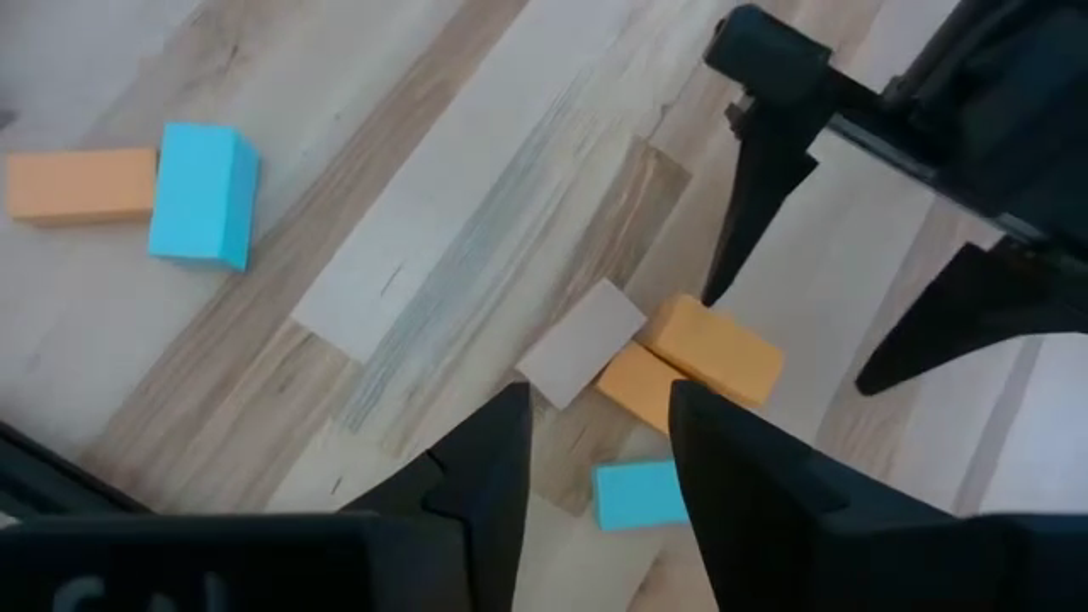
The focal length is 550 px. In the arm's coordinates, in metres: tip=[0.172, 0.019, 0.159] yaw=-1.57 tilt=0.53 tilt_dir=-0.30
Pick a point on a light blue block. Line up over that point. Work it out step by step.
Light blue block: pixel (206, 187)
Where the gripper would land: (512, 403)
Error right in the image ≈ -0.140 m
Error up in the image ≈ 0.094 m
Image right, in the arm's axes = (cos(yaw), sin(yaw)) = (cos(-1.57), sin(-1.57)) = (0.001, -1.000)
Image up, in the arm's axes = (-sin(yaw), cos(yaw)) = (1.000, 0.001)
Move = error right · image right + error up · image up = -0.140 · (0.001, -1.000) + 0.094 · (1.000, 0.001) = (0.094, 0.140) m
New position = tip + move = (0.172, 0.019) + (0.094, 0.140) = (0.266, 0.159) m
Length of the move = √(0.094² + 0.140²) = 0.169 m
Already lined up (within 0.02 m)? 0.169 ≥ 0.02, so no
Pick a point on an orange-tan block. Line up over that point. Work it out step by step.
Orange-tan block: pixel (73, 187)
Where the gripper would land: (512, 403)
Error right in the image ≈ -0.201 m
Error up in the image ≈ 0.096 m
Image right, in the arm's axes = (cos(yaw), sin(yaw)) = (cos(-1.57), sin(-1.57)) = (0.001, -1.000)
Image up, in the arm's axes = (-sin(yaw), cos(yaw)) = (1.000, 0.001)
Move = error right · image right + error up · image up = -0.201 · (0.001, -1.000) + 0.096 · (1.000, 0.001) = (0.096, 0.201) m
New position = tip + move = (0.172, 0.019) + (0.096, 0.201) = (0.268, 0.220) m
Length of the move = √(0.096² + 0.201²) = 0.223 m
Already lined up (within 0.02 m)? 0.223 ≥ 0.02, so no
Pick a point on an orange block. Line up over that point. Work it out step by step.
Orange block: pixel (636, 379)
Where the gripper would land: (512, 403)
Error right in the image ≈ 0.061 m
Error up in the image ≈ 0.011 m
Image right, in the arm's axes = (cos(yaw), sin(yaw)) = (cos(-1.57), sin(-1.57)) = (0.001, -1.000)
Image up, in the arm's axes = (-sin(yaw), cos(yaw)) = (1.000, 0.001)
Move = error right · image right + error up · image up = 0.061 · (0.001, -1.000) + 0.011 · (1.000, 0.001) = (0.011, -0.061) m
New position = tip + move = (0.172, 0.019) + (0.011, -0.061) = (0.183, -0.042) m
Length of the move = √(0.011² + (-0.061)²) = 0.062 m
Already lined up (within 0.02 m)? 0.062 ≥ 0.02, so no
